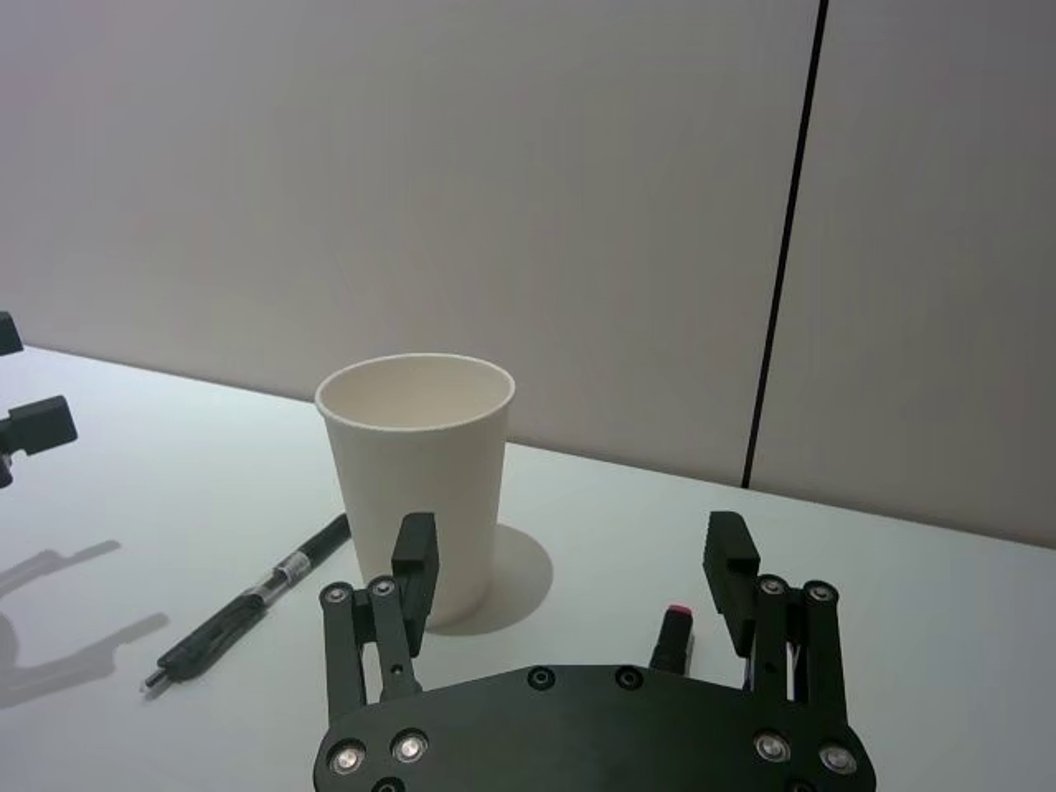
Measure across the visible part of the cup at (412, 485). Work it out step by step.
True size ≈ 7.1 cm
Edge pixels: (338, 476), (497, 496)
Size in pixels = √((497 - 338)² + (496 - 476)²) = 160 px
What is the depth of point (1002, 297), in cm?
34.0
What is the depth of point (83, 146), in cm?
52.9
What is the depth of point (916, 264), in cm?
34.8
